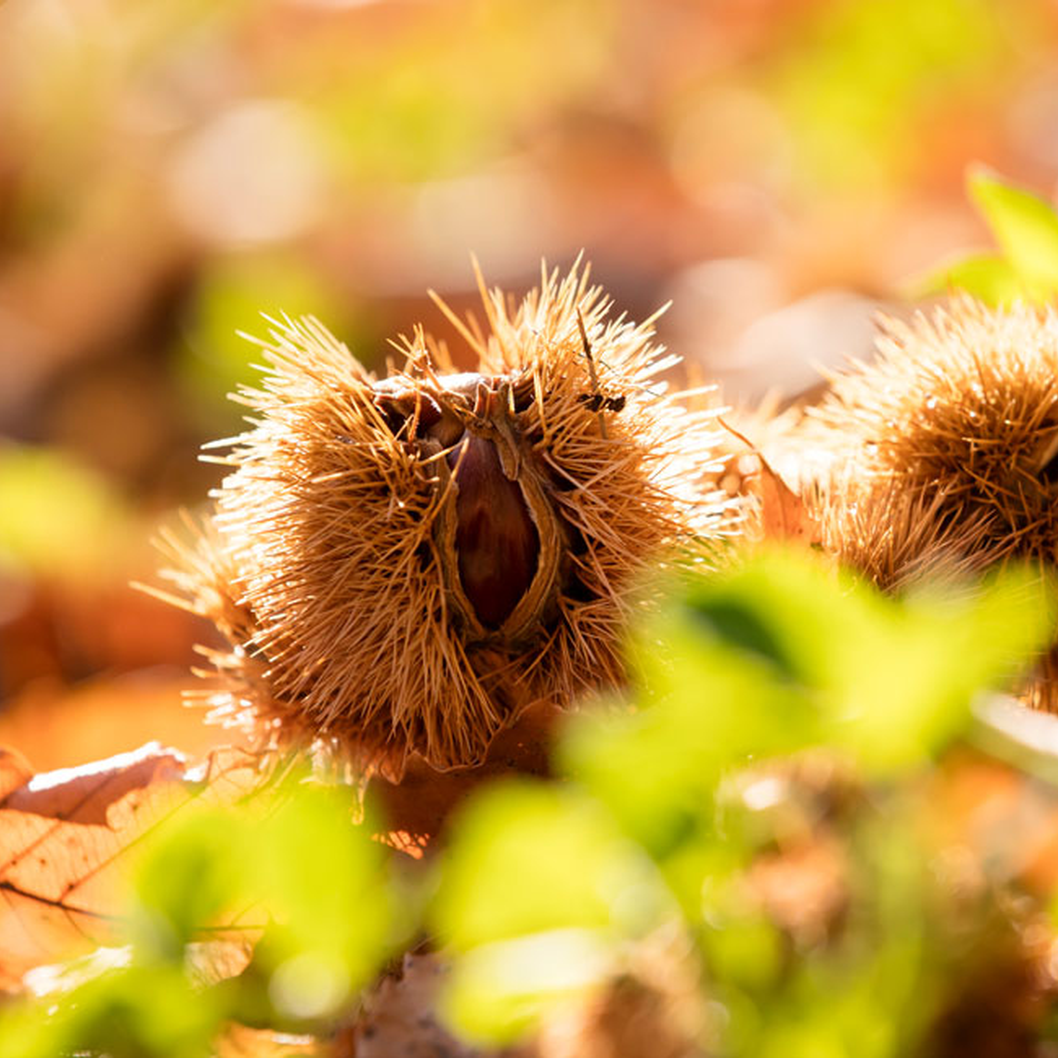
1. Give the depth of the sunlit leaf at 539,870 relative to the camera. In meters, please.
0.194 meters
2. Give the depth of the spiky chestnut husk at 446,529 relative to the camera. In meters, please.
0.264 meters
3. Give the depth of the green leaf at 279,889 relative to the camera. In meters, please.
0.204 meters
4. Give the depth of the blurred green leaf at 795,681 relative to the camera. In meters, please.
0.188 meters
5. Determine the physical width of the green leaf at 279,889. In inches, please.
0.9 inches
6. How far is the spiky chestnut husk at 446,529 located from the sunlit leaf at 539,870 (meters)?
0.080 meters
